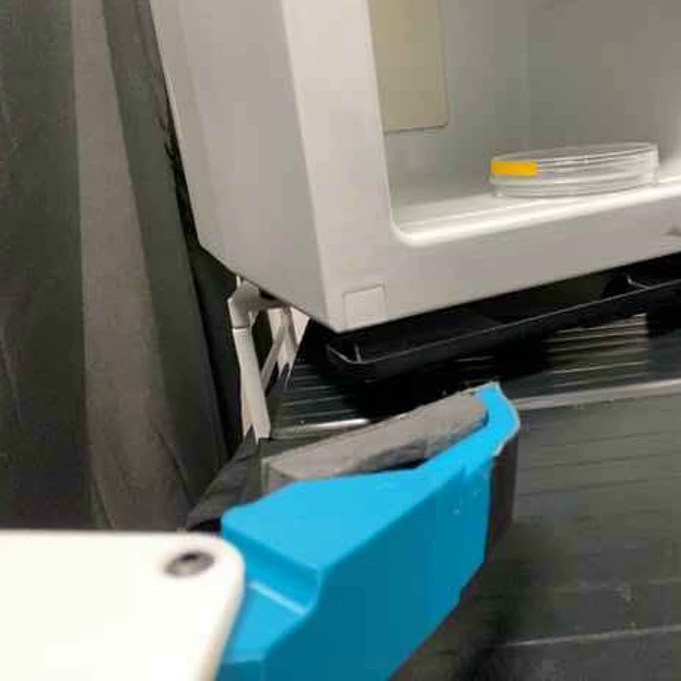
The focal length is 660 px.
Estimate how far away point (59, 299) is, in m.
0.689
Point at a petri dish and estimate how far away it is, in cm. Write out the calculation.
Pixel: (581, 170)
Edge pixels: (490, 177), (658, 164)
Size in the image = √((658 − 490)² + (177 − 164)²) = 169 px
Physical size ≈ 9.2 cm
Depth = focal length × physical size ÷ size in the image = 660 × 9.2 ÷ 169 = 35.9 cm
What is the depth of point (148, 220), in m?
0.707
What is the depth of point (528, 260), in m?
0.324
